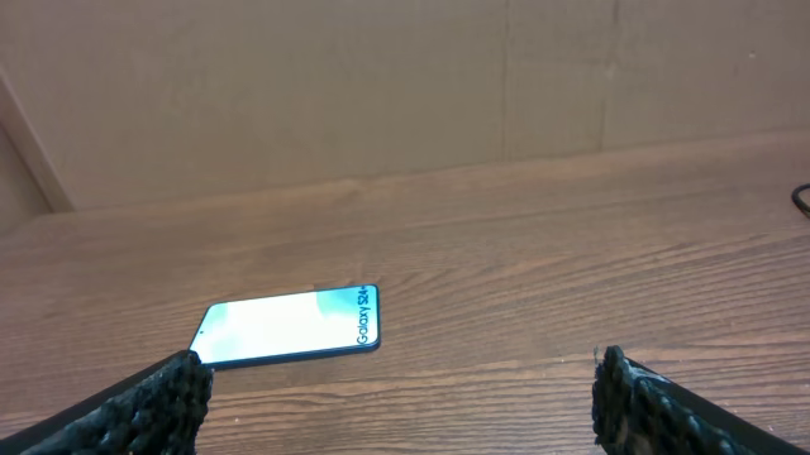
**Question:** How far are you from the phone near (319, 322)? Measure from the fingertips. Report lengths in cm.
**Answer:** 26.3

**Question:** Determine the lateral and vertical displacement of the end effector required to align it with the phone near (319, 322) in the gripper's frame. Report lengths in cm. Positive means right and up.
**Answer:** (-7.2, -15.1)

